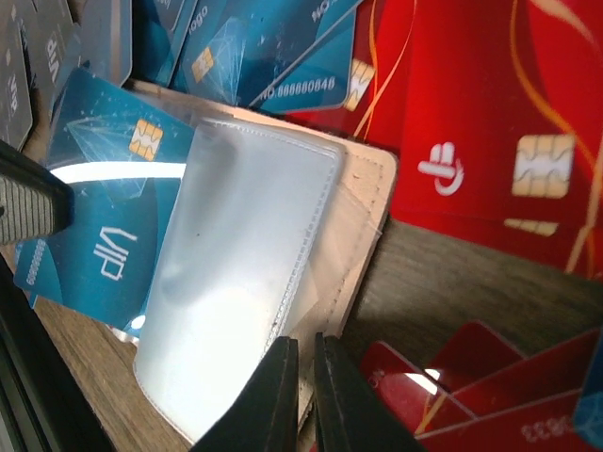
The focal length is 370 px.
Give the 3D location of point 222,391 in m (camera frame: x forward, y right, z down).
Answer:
(0.111, -0.023, 0.050)

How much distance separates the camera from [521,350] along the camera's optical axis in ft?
0.232

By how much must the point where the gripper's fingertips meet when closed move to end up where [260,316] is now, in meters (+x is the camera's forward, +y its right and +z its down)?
(0.006, -0.012, -0.009)

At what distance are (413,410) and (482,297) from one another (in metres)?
0.030

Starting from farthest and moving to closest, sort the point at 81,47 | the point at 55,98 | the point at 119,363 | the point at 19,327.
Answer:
the point at 19,327 → the point at 55,98 → the point at 81,47 → the point at 119,363

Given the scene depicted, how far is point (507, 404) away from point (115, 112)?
12.6 cm

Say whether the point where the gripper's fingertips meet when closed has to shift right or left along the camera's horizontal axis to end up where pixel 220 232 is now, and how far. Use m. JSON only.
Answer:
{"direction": "left", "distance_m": 0.025}

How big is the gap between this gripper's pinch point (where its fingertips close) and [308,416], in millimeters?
19

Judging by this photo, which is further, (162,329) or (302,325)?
(162,329)

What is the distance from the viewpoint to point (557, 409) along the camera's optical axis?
6.6 centimetres

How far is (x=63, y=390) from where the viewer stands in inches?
8.92

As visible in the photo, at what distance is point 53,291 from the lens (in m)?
0.134

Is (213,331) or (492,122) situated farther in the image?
(213,331)

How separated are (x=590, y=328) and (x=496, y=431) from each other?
2.7 cm

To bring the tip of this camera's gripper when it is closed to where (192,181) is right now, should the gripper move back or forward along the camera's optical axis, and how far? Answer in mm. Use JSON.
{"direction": "forward", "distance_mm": 20}

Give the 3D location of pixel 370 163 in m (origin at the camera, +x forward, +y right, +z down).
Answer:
(0.089, 0.017, -0.015)

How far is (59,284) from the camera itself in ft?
0.435

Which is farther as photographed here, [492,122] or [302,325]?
[302,325]

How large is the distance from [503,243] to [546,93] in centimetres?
2.9

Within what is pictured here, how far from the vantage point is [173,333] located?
0.399ft

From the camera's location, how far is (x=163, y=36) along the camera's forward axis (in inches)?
5.73

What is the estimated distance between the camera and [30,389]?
235mm

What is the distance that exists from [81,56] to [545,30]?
208 mm

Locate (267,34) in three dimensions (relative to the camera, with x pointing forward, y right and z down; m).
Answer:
(0.110, -0.010, -0.058)

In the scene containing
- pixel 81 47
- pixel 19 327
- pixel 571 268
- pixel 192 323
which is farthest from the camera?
pixel 19 327

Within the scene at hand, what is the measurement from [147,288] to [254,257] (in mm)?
52

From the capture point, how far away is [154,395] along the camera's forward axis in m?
0.129
